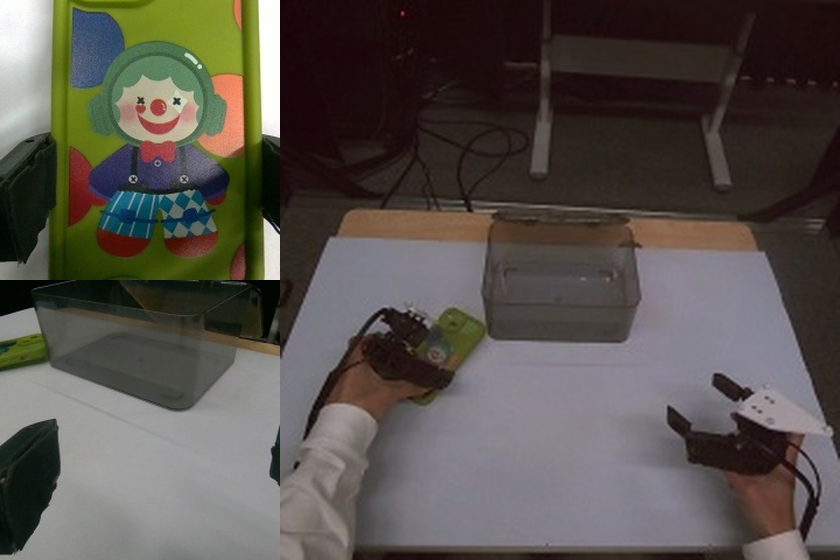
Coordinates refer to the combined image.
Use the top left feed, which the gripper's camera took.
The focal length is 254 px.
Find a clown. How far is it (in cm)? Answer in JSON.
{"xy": [158, 145], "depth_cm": 8.1}
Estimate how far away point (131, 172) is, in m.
0.08
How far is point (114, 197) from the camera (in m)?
0.08
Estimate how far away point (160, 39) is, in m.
0.08
